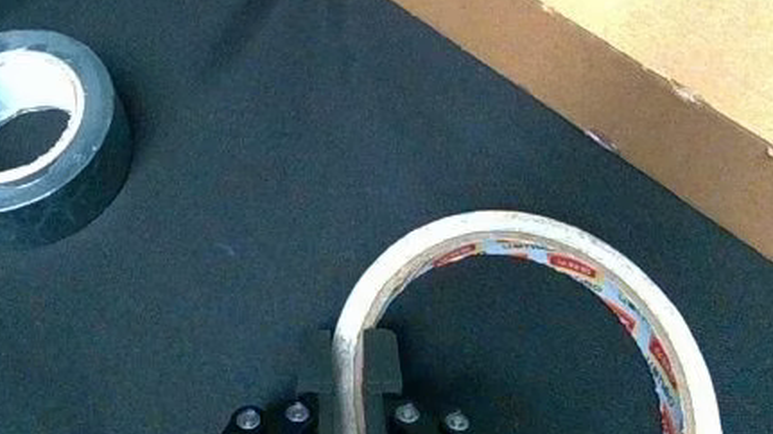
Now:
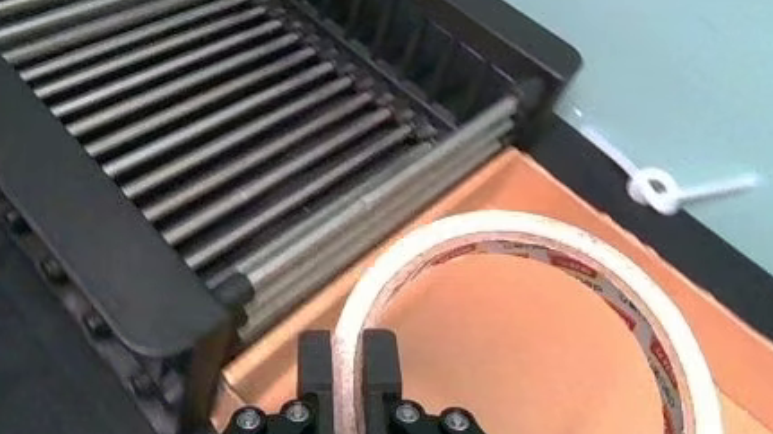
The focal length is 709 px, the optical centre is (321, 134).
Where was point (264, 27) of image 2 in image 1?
out of view
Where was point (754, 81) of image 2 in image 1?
out of view
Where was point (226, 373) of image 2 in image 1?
out of view
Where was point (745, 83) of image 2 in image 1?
out of view
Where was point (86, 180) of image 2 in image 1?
out of view
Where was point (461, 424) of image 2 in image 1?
on the gripper
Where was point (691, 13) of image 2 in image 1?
out of view
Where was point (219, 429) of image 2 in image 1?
out of view
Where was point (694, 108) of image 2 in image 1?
out of view
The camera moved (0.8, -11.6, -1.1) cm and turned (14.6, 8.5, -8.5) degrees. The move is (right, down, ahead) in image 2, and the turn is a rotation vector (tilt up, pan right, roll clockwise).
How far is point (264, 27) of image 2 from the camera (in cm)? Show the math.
In image 1: out of view, so can't triangulate
Depth by eye ~ 44.7 cm
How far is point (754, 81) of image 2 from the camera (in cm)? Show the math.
In image 1: out of view, so can't triangulate
Depth by eye ~ 37.3 cm
